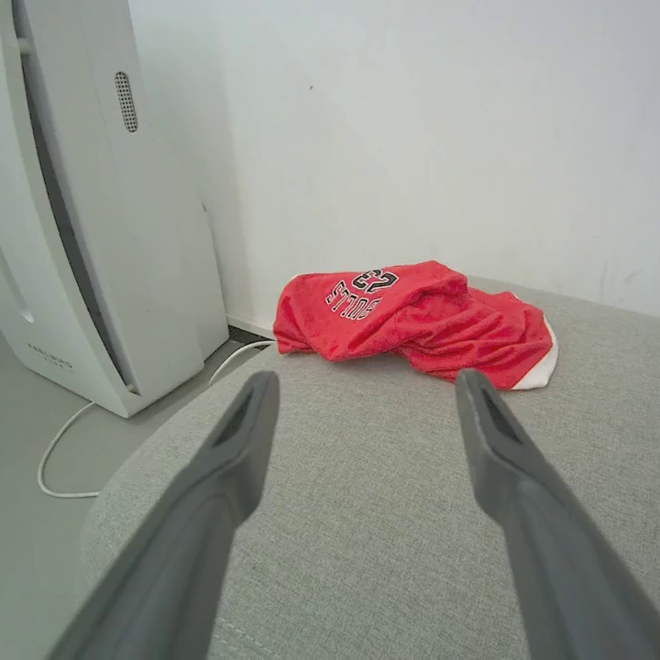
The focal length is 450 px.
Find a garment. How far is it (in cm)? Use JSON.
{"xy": [405, 310], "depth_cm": 38.7}
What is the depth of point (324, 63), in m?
0.738
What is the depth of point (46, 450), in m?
0.852
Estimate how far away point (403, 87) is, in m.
0.693
